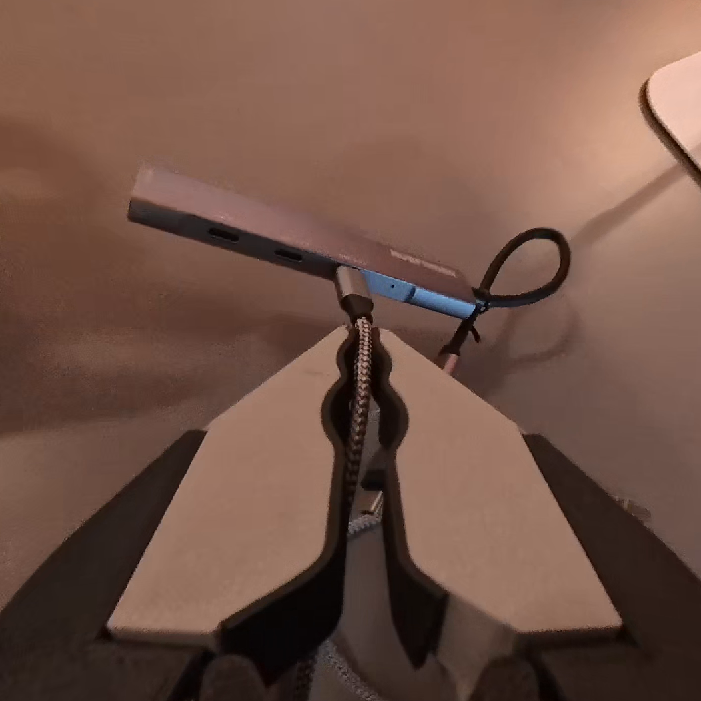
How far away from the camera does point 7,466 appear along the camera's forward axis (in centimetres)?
17.1

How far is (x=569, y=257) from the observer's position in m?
0.240

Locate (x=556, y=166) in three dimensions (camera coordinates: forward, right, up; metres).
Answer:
(0.270, 0.103, 0.089)

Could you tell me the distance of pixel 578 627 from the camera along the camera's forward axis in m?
0.062

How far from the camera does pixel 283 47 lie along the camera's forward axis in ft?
0.862

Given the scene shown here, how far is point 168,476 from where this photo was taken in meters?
0.086

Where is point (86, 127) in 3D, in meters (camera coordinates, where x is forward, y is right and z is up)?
(0.224, -0.105, 0.087)

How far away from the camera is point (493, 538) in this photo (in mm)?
73

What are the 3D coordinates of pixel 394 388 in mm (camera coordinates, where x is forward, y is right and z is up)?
(107, 9, -8)

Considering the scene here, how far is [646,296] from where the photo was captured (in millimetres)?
251

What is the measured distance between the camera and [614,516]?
7.7 cm

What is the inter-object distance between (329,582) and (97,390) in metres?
0.141

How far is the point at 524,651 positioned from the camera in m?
0.060
